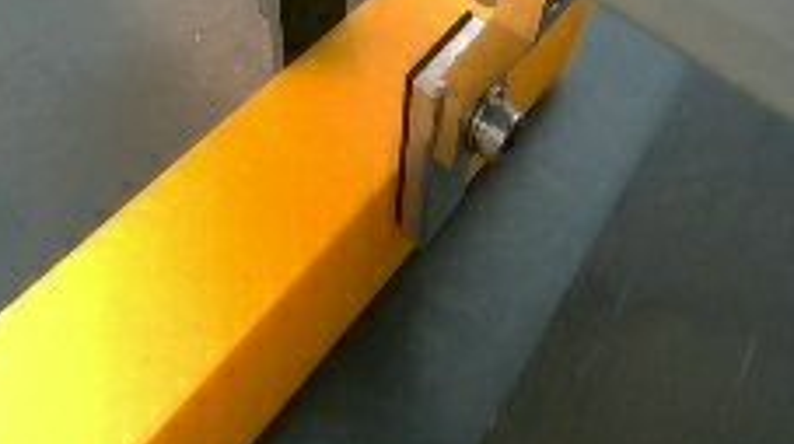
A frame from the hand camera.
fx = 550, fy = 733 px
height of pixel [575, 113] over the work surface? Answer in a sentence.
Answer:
It's 0 mm up.
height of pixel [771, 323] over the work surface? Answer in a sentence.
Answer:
Its height is 48 mm.
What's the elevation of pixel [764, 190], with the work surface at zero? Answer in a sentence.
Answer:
It's 40 mm up.
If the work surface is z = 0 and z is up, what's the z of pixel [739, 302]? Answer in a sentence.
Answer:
It's 43 mm up.
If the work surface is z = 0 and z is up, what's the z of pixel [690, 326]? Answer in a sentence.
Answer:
It's 37 mm up.
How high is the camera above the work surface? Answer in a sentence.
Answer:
The camera is at 138 mm.
